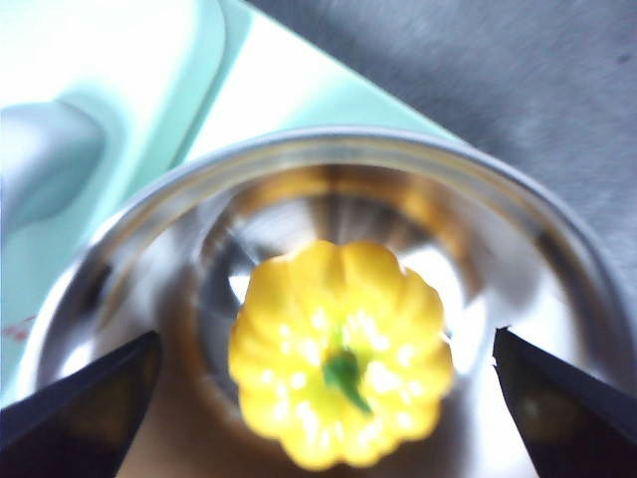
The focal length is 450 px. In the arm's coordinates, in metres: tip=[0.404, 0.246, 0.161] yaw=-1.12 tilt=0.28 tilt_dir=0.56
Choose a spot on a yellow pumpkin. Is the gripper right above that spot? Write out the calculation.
Yellow pumpkin: pixel (337, 349)
Spot straight below the gripper: (330, 328)
Error right in the picture ≈ 0.002 m
Error up in the picture ≈ -0.007 m
Picture right, in the arm's axes = (cos(yaw), sin(yaw)) = (cos(-1.12), sin(-1.12)) = (0.436, -0.900)
Picture up, in the arm's axes = (-sin(yaw), cos(yaw)) = (0.900, 0.436)
Move = error right × picture right + error up × picture up = 0.002 × (0.436, -0.900) + (-0.007) × (0.900, 0.436) = (-0.005, -0.005) m
New position = tip + move = (0.404, 0.246) + (-0.005, -0.005) = (0.399, 0.241) m
Distance to move = √((-0.005)² + (-0.005)²) = 0.007 m
Lined up (within 0.02 m)? 0.007 < 0.02, so yes
